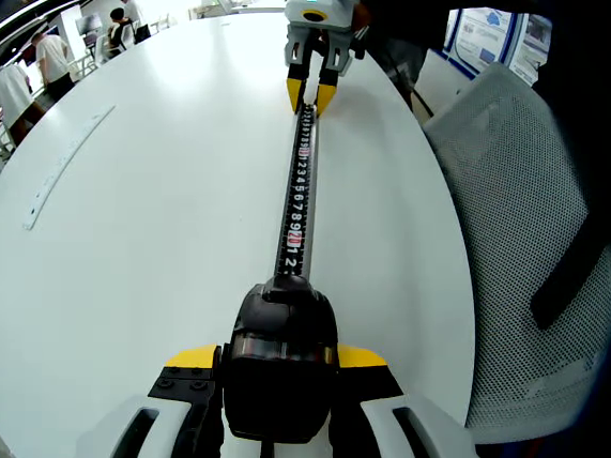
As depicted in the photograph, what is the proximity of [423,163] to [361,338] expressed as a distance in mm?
235

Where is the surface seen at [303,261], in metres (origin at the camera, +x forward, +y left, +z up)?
(0.175, 0.002, -0.025)

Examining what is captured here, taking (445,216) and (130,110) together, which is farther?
(130,110)

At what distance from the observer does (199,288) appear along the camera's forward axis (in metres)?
0.16

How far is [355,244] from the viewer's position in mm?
193

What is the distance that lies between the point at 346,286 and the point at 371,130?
22.2cm

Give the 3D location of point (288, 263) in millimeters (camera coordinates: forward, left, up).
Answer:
(172, 13, -27)

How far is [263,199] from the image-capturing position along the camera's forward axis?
0.20 m

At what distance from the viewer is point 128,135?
243 millimetres

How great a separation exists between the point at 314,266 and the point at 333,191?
8.1 centimetres

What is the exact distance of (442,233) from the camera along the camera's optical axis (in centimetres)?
21.2

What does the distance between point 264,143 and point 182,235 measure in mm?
137

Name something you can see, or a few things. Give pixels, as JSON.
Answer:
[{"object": "mesh chair", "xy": [513, 234]}]

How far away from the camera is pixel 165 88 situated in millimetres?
322

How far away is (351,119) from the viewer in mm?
292

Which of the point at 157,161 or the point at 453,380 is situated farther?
the point at 157,161

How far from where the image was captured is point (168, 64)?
408 mm

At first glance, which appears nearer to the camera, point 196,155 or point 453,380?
point 453,380
